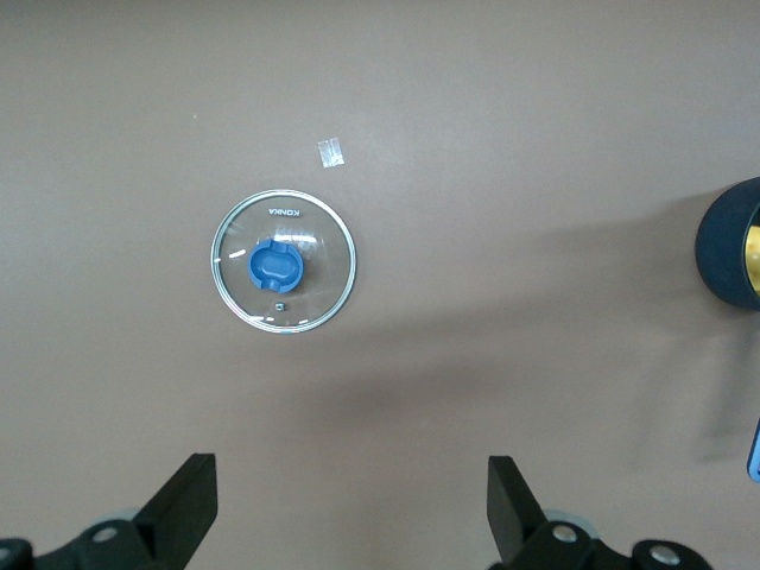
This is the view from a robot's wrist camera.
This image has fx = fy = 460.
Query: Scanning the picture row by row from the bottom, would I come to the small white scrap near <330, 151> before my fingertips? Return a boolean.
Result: False.
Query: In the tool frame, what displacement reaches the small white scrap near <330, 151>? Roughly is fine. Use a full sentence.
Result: You'd move 5 cm to the left, 19 cm up and 39 cm forward.
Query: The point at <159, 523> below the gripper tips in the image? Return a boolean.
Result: True.
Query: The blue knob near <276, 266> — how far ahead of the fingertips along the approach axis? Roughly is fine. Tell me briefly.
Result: Around 35 cm to go.
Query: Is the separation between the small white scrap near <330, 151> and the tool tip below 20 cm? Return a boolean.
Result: False
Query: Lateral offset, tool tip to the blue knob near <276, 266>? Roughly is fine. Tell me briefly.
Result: Best guess: 11 cm to the left.
